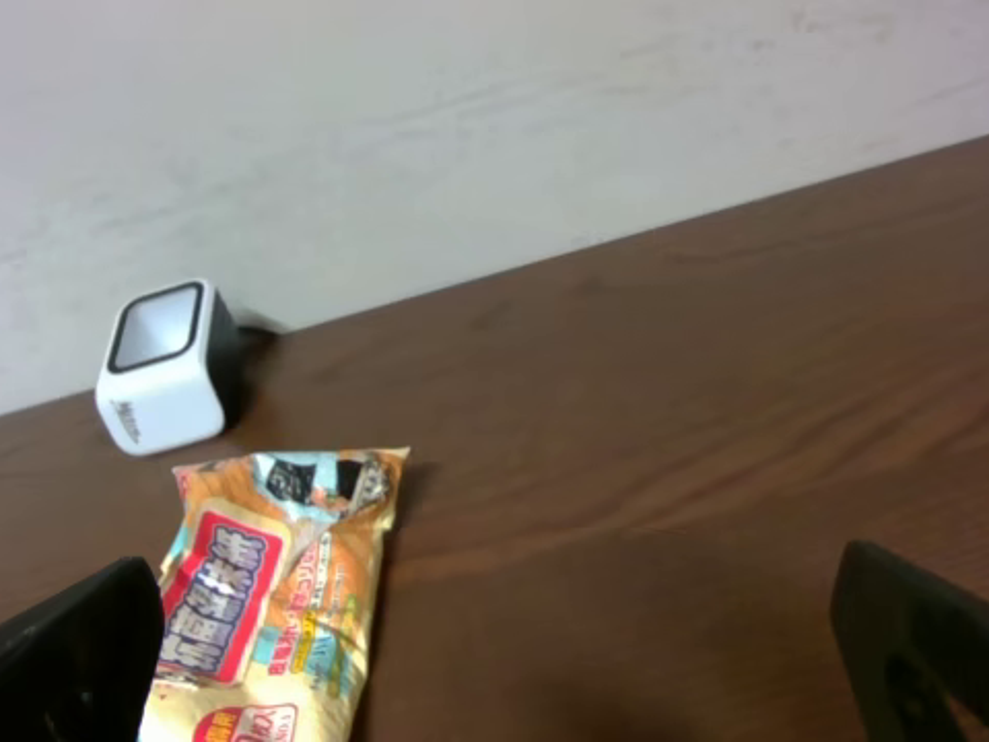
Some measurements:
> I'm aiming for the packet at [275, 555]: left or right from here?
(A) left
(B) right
(A) left
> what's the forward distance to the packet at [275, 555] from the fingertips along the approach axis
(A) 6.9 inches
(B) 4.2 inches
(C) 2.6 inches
(A) 6.9 inches
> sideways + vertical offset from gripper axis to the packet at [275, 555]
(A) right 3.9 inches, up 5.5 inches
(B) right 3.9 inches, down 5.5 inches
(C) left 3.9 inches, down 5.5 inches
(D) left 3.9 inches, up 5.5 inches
(C) left 3.9 inches, down 5.5 inches
